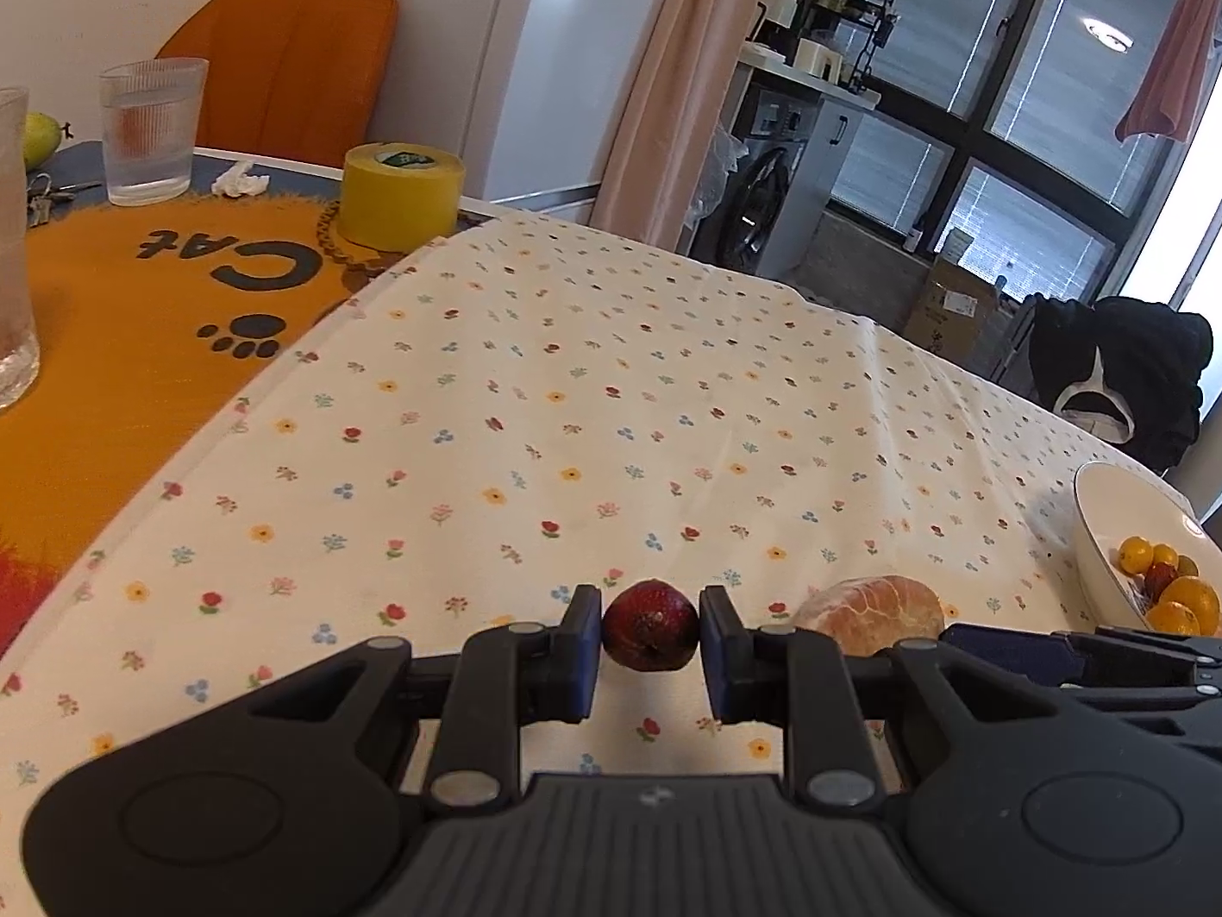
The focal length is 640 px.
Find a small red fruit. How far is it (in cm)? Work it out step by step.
Location: (648, 621)
Opposite edges: (650, 580), (650, 671)
Apparent size = 671 - 580 = 91 px
True size ≈ 2.0 cm
Distance from the camera = focal length × true size / apparent size = 640 × 2.0 / 91 = 14.1 cm
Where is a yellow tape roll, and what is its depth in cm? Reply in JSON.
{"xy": [399, 193], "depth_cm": 33.8}
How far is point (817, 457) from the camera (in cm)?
31.1
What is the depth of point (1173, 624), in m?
0.24
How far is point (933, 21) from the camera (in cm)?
212.3
